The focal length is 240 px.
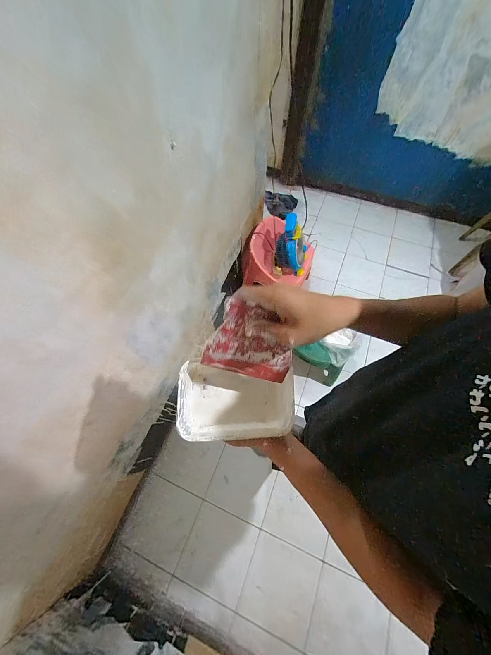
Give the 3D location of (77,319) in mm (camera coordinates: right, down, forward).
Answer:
(-346, -16, 498)

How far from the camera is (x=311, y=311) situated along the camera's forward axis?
0.906ft

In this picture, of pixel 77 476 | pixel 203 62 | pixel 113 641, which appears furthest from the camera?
pixel 113 641

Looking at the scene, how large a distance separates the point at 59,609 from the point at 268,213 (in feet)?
7.232

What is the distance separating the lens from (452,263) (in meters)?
1.642

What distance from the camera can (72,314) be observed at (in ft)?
1.590

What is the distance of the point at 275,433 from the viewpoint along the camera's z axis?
362 mm

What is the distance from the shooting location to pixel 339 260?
1.708m

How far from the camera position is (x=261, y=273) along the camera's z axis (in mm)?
1349

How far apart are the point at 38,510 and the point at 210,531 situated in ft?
2.555

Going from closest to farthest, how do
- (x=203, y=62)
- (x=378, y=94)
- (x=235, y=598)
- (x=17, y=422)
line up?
1. (x=17, y=422)
2. (x=203, y=62)
3. (x=235, y=598)
4. (x=378, y=94)

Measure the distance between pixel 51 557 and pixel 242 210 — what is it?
4.693 ft

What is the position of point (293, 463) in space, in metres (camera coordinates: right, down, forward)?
(0.076, 0.215, 0.383)

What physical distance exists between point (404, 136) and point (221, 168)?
1.365 metres

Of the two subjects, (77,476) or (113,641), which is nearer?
(77,476)

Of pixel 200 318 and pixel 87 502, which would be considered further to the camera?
pixel 200 318

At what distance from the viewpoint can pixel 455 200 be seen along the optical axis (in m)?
1.711

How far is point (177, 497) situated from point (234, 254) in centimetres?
127.5

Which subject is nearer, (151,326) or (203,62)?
(203,62)

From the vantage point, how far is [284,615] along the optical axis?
3.185ft

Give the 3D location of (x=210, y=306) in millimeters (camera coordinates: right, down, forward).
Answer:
(-175, -106, 1230)

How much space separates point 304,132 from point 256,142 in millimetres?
647

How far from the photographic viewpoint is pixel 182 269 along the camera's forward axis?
77.1 cm
